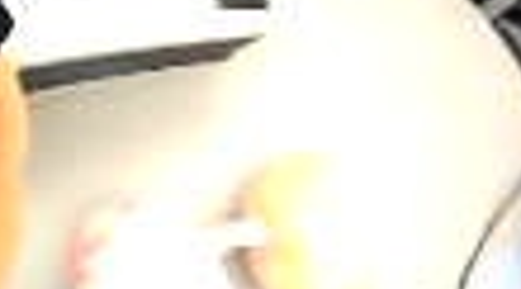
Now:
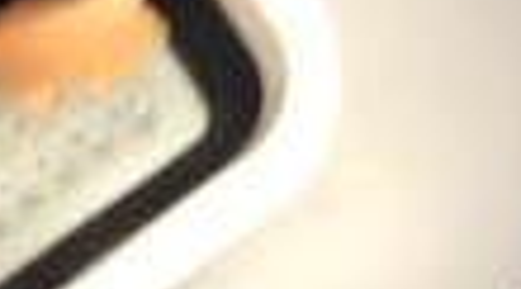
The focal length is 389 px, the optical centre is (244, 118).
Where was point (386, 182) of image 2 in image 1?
[335, 147]
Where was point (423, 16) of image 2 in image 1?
[379, 63]
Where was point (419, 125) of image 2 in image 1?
[364, 122]
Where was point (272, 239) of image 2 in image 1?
[249, 149]
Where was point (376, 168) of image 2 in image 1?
[329, 135]
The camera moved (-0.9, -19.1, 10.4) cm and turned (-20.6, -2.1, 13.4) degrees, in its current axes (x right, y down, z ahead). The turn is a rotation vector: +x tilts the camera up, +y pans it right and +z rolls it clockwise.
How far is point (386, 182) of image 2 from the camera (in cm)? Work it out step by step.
In image 1: (335, 147)
Lens distortion: too large to triangulate
Depth by eye ≈ 29.2 cm
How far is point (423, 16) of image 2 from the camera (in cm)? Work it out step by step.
In image 1: (379, 63)
Lens distortion: too large to triangulate
Depth by eye ≈ 33.1 cm
